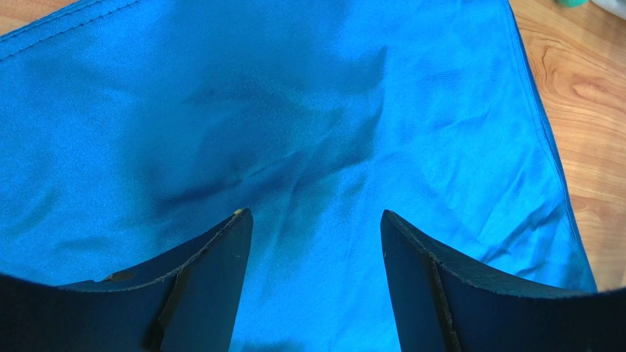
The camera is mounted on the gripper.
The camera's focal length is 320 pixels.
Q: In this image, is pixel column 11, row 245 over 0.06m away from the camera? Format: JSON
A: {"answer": true}
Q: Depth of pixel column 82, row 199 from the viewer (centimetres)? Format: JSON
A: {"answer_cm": 13.3}
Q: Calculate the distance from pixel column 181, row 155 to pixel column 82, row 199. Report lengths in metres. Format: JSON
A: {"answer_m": 0.044}
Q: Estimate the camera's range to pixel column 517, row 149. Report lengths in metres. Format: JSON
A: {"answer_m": 0.233}
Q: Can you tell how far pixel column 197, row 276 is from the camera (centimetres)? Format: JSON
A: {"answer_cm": 8.3}
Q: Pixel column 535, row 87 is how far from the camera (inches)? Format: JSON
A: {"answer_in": 9.1}
